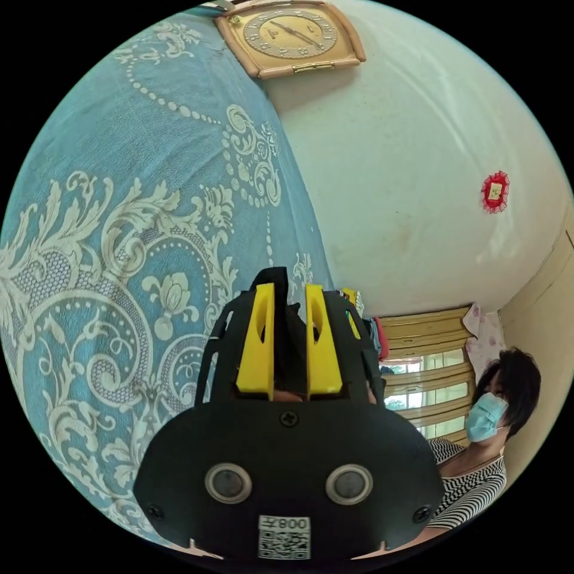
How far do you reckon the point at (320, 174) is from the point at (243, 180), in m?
It's about 0.694 m.
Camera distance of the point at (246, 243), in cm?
Depth: 34.7 cm.
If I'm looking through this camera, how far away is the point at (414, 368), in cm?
The camera is 187.8 cm from the point at (414, 368).
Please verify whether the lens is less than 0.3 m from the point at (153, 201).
yes
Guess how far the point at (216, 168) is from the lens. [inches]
It's 9.9 in away.
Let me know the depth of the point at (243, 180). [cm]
Its depth is about 33.9 cm.
